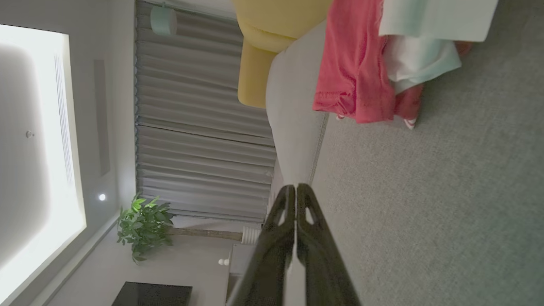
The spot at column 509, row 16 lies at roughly 0.12 m from the camera.
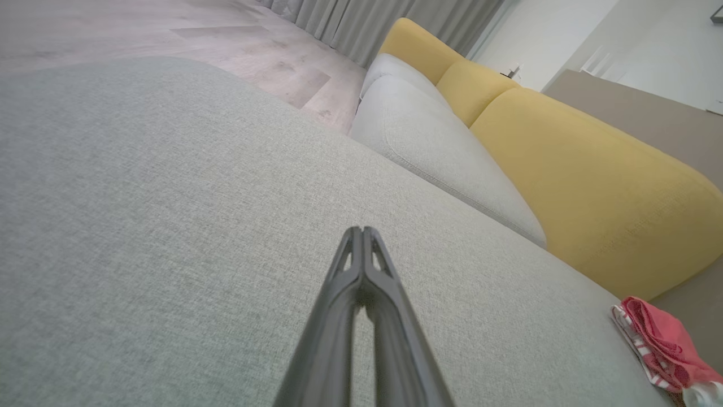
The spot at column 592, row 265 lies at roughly 0.69 m from the camera.
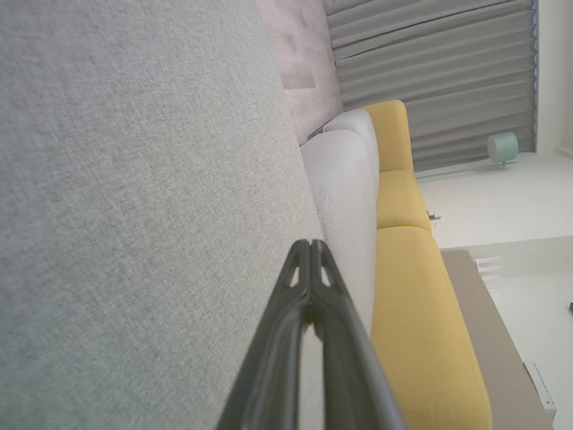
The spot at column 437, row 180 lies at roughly 3.08 m from the camera.
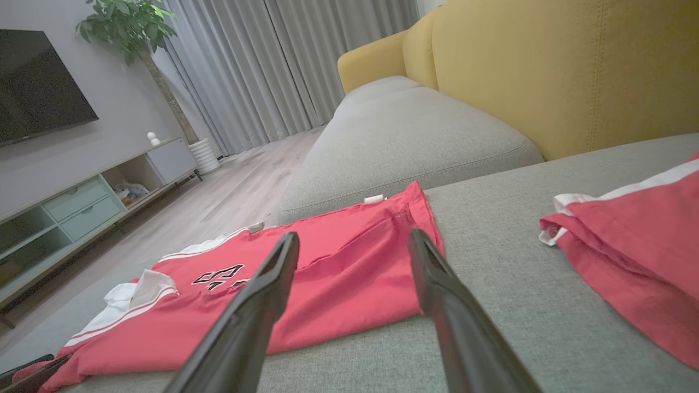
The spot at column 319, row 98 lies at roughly 3.41 m from the camera.
